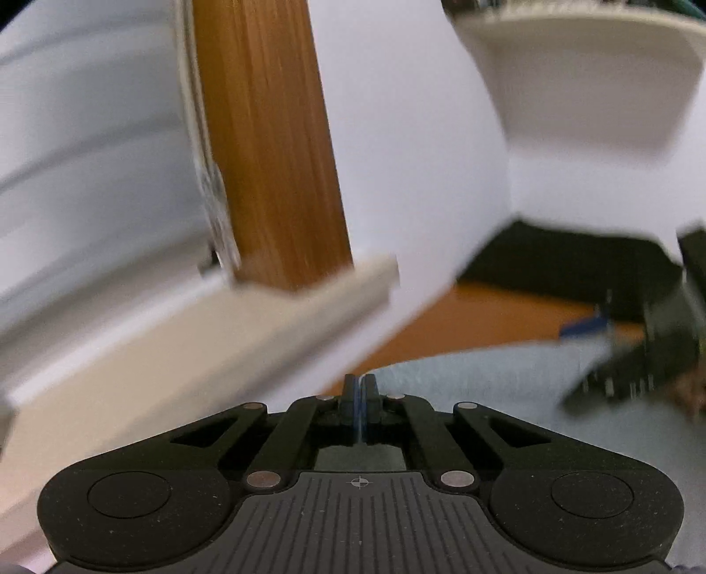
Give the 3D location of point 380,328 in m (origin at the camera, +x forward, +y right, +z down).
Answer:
(0.391, 0.023, 0.034)

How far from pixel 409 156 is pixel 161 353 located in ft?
1.162

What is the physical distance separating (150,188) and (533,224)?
71.3 centimetres

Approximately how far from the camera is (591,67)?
433mm

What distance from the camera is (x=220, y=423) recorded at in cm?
8.0

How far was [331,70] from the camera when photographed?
10.78 inches

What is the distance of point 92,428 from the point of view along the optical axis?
14.7 centimetres

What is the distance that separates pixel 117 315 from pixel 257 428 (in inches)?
10.33

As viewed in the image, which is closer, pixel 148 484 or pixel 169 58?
pixel 148 484

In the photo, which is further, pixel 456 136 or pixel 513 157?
pixel 513 157

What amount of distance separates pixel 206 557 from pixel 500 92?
2.665 feet

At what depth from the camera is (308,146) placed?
0.254 meters

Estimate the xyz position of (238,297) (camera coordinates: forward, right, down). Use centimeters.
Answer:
(29.5, -11.4, -0.2)

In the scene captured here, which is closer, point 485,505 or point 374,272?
point 485,505

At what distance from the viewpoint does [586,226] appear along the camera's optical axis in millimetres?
618

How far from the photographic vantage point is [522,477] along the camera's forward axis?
5.4 cm

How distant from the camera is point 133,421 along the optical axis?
15.9cm

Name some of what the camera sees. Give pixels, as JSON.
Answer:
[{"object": "garment", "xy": [485, 389]}]
